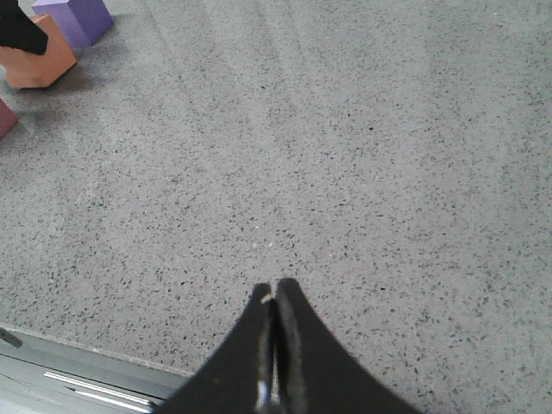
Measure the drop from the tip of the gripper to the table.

The drop is 130 mm.

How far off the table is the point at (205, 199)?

It's 0 mm up.

